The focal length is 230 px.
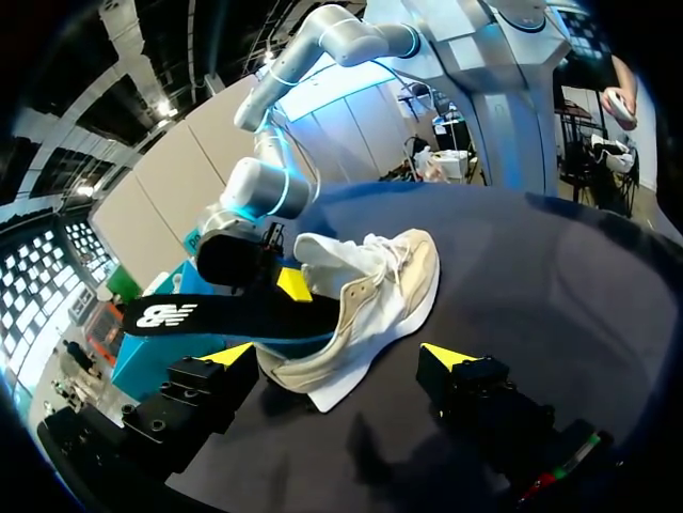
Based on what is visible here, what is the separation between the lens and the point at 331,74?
4.771 ft

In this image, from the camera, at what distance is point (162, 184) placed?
5.492 ft

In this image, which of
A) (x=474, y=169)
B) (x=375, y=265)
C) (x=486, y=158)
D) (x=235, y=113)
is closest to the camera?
(x=375, y=265)

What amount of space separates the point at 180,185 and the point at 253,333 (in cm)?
236.3

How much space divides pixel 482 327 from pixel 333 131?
2.458 meters

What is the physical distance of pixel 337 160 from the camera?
2302 millimetres

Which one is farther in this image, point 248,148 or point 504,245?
point 248,148

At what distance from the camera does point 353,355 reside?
8.88 inches

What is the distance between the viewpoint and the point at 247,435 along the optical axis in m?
0.231

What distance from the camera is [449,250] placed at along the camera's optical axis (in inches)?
13.38

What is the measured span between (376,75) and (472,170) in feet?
4.666

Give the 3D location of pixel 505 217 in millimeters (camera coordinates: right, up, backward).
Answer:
(303, 81, -324)

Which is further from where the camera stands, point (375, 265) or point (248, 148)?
point (248, 148)

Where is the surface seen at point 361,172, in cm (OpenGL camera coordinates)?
(26.1, 106.0, -252.6)

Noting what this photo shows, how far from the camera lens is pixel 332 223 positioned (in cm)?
62.2

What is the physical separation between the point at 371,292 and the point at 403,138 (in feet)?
9.789

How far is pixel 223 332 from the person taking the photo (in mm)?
146

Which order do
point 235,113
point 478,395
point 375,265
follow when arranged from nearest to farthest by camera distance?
point 478,395, point 375,265, point 235,113

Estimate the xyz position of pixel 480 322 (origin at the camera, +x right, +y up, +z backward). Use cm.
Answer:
(17.0, -7.2, -22.6)

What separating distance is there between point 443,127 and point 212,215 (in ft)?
8.674

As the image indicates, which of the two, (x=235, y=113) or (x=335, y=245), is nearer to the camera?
(x=335, y=245)

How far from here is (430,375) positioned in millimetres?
87

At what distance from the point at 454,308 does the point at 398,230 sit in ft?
0.755
